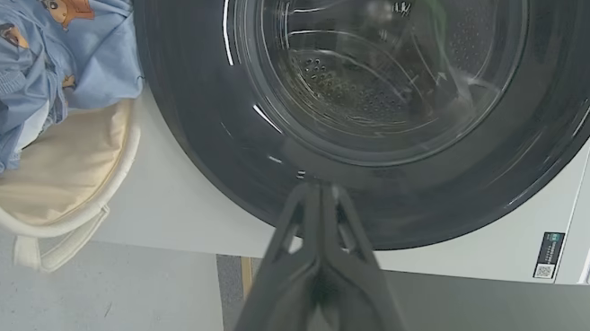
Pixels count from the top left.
Quick sanity check: pixel (546, 169) more than 90 cm out from the camera?
a: Yes
b: No
b

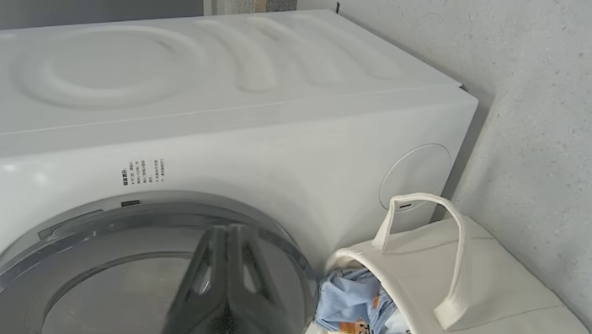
Quick sanity check: pixel (529, 192) more than 60 cm out from the camera?
a: No
b: Yes
a

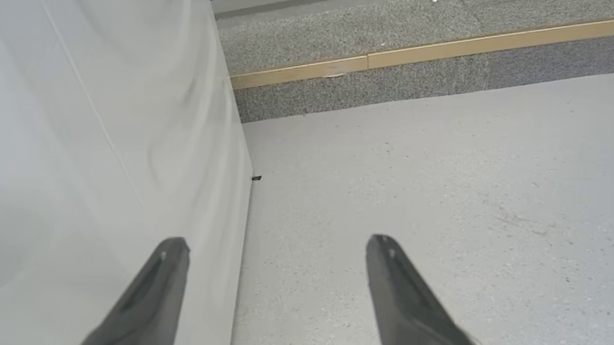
Quick sanity check: pixel (274, 299) more than 26 cm out from the camera?
a: No
b: Yes
b

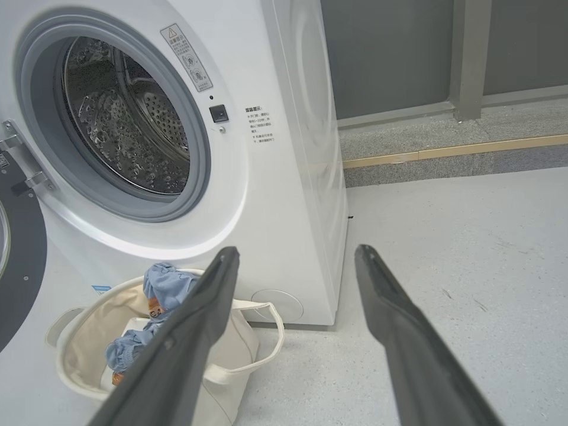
Quick sanity check: pixel (549, 128) more than 60 cm out from the camera?
a: Yes
b: No
a

